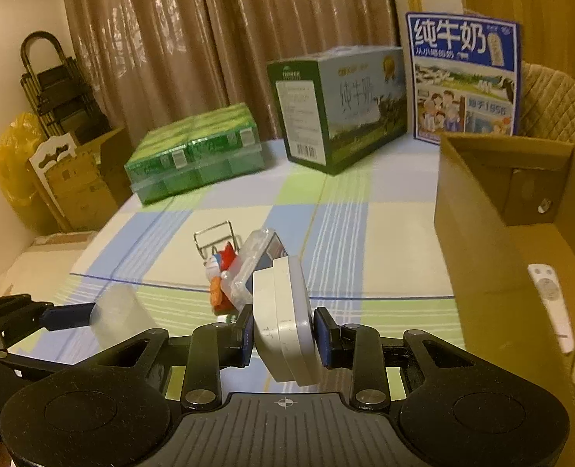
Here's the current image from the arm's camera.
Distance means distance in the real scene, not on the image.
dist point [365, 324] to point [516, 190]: 10 inches
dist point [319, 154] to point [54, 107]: 69 inches
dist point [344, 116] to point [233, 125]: 8 inches
